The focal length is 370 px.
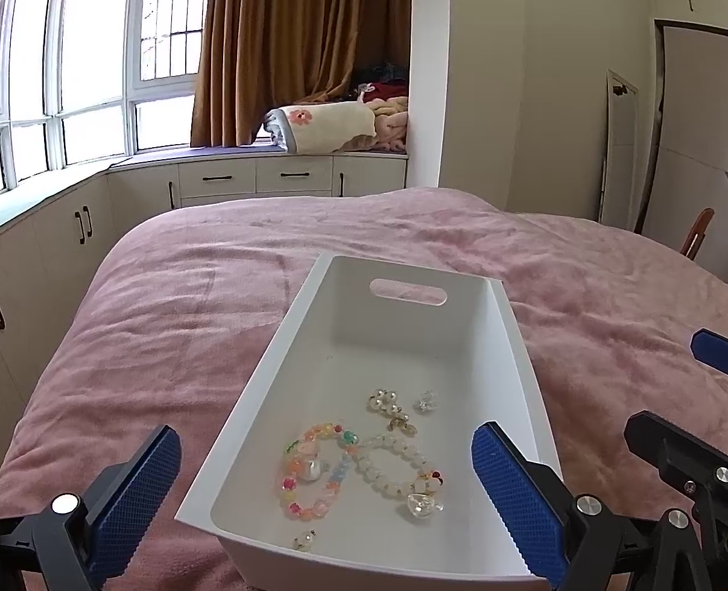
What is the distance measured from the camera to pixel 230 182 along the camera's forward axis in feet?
5.101

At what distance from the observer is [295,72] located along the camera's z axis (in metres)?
1.830

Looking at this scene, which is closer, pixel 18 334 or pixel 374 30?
pixel 18 334

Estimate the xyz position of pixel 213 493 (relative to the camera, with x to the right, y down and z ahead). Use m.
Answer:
(-0.064, 0.087, 0.136)

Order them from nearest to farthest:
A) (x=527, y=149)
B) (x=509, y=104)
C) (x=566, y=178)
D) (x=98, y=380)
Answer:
(x=98, y=380)
(x=509, y=104)
(x=527, y=149)
(x=566, y=178)

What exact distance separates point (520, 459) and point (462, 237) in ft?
1.983

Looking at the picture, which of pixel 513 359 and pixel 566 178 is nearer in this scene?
pixel 513 359

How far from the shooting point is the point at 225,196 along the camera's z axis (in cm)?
157.4

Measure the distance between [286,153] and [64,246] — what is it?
1016 mm

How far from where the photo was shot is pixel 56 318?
0.878m

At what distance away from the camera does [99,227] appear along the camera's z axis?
4.154 feet

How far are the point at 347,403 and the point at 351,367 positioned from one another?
5.3 centimetres

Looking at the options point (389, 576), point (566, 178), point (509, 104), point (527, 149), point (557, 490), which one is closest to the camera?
point (557, 490)

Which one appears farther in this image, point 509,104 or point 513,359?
point 509,104

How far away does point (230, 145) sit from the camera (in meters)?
1.804

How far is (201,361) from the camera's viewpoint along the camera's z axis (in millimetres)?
339

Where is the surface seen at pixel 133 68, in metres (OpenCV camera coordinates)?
(-1.308, -1.407, 1.586)

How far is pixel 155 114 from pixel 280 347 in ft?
7.482

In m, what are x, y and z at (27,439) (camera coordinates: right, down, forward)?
(-0.307, 0.128, 0.215)

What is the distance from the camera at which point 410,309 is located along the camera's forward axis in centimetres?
38.2

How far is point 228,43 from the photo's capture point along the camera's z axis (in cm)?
156.8

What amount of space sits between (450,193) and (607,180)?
1.690 m

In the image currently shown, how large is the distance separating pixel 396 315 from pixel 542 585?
29.1 cm
